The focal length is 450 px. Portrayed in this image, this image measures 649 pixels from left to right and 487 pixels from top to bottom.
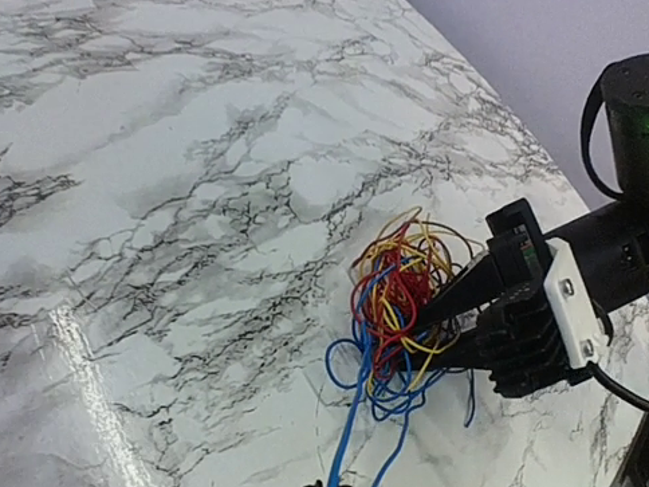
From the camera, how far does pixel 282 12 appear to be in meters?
0.453

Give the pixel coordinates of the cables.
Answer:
(401, 290)

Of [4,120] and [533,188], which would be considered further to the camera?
[533,188]

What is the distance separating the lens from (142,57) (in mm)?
324

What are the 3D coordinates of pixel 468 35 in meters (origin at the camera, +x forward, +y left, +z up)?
(0.654, -0.231, 0.337)

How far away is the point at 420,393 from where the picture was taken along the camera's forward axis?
0.853 feet

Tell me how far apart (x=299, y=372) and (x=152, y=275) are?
9.6 centimetres

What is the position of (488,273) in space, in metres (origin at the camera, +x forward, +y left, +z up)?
(0.215, -0.082, -0.014)

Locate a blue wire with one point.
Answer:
[342,440]

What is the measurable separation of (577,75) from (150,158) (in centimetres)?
57.3

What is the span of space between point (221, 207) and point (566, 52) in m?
0.549

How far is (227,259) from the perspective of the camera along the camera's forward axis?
259mm

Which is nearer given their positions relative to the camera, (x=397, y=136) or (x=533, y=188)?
(x=397, y=136)

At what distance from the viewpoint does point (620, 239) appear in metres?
0.201

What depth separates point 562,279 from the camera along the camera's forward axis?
15.7cm

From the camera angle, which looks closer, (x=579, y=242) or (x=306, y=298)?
(x=579, y=242)

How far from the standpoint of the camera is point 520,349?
0.465 ft

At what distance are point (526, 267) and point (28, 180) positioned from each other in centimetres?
27.9

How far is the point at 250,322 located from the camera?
244 millimetres
